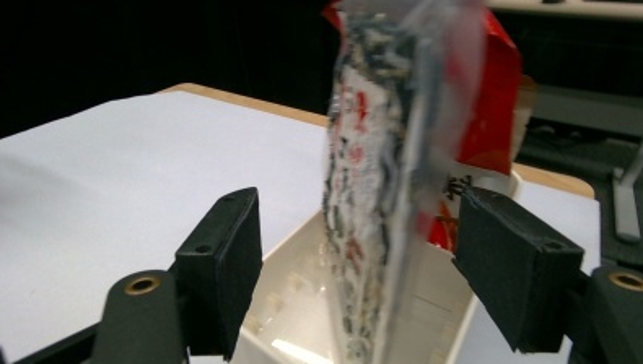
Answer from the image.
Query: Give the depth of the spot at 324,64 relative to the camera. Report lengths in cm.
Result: Roughly 168.8 centimetres
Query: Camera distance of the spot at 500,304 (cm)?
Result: Roughly 7.7 centimetres
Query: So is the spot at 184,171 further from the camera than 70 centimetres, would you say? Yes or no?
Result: No
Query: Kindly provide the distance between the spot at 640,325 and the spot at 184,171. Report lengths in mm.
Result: Roughly 473 millimetres
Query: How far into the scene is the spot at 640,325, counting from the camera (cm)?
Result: Roughly 5.1 centimetres
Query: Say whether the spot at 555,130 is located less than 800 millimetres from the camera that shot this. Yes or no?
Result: No
